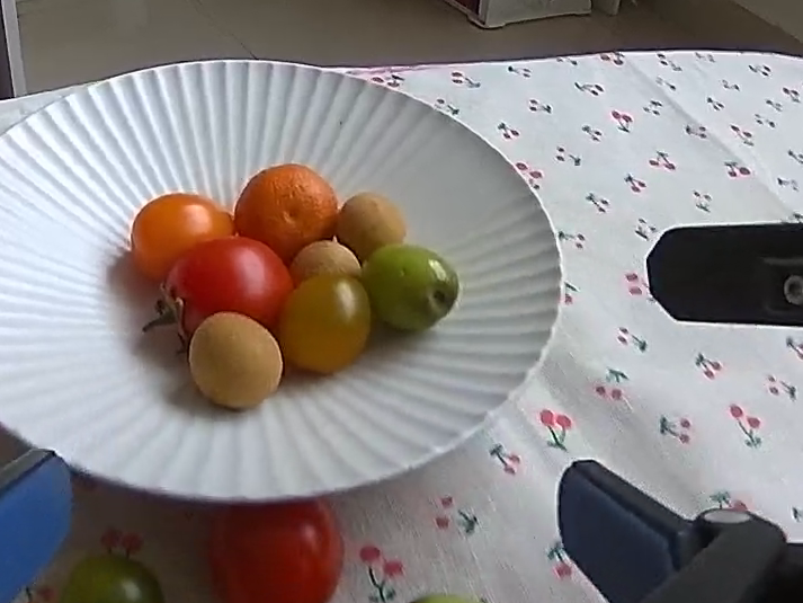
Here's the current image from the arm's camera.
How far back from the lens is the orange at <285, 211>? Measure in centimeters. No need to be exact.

roughly 29cm

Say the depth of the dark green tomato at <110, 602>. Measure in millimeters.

roughly 198mm

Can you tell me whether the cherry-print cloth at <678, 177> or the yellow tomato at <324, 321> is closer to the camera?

the yellow tomato

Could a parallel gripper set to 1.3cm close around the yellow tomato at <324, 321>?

no

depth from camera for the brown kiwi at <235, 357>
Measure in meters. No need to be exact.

roughly 0.24m

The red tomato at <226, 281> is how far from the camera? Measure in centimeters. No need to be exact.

roughly 26cm

